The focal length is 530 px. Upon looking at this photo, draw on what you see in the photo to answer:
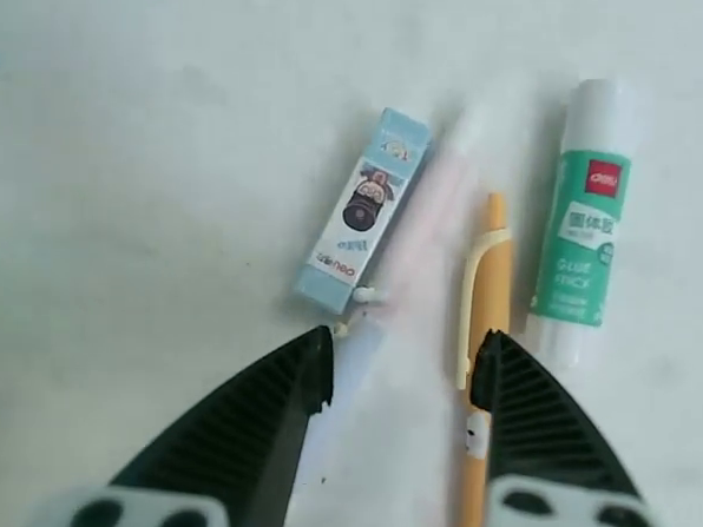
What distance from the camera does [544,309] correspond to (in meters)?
0.151

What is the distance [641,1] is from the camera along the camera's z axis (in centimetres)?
16.1

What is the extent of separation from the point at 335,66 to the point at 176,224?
0.230 ft

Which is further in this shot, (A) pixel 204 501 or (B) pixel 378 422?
(B) pixel 378 422

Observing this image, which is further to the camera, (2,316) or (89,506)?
(2,316)

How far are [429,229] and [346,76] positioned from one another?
0.055 meters

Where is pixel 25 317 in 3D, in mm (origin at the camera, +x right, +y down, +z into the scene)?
(-103, 17, 171)

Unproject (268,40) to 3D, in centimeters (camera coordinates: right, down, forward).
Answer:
(-2.6, -7.0, 16.7)

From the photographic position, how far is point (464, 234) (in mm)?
164

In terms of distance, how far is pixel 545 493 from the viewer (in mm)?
76

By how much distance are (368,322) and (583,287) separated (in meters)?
0.061

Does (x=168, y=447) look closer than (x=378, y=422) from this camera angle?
Yes

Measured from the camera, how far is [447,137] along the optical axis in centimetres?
15.9

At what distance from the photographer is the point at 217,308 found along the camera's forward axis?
0.551ft

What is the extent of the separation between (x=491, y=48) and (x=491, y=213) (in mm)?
52

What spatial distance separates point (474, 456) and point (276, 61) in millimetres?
134

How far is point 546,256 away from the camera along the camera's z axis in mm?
152

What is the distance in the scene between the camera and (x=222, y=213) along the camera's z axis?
0.550 ft

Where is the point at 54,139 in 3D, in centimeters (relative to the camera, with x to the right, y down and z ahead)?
(-9.3, -3.9, 17.0)

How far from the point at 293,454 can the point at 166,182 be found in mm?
101

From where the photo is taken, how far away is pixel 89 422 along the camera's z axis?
17.1 cm
